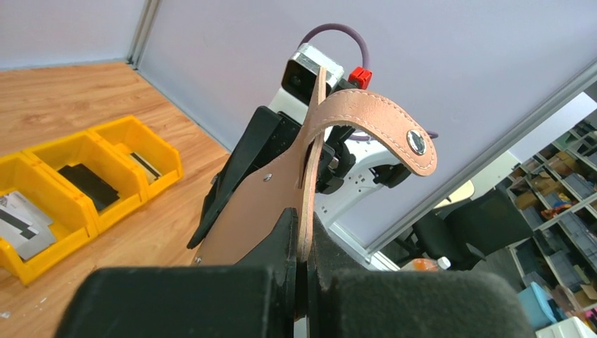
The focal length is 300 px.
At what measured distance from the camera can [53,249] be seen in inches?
18.24

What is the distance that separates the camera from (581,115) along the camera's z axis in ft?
9.983

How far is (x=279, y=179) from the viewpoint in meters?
0.156

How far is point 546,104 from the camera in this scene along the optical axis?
70.1 centimetres

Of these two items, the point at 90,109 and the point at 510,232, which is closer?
the point at 90,109

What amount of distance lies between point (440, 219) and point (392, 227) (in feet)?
6.504

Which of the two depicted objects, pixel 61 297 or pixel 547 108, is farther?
pixel 547 108

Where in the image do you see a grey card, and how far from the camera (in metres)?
(21, 218), 0.494 metres

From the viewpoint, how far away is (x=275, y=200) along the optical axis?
0.151 metres

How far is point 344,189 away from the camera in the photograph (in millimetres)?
631

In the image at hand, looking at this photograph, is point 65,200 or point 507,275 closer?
point 65,200

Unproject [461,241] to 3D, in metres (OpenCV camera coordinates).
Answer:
(1.288, 0.565, 2.469)

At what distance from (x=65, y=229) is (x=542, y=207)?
19.301 ft

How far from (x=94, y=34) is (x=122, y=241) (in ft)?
2.030

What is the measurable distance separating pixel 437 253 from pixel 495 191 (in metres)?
0.873

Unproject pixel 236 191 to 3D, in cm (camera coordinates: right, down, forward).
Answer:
(-4.6, 1.4, 20.9)

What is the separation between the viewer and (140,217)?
629 millimetres

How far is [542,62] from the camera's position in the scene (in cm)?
68.0
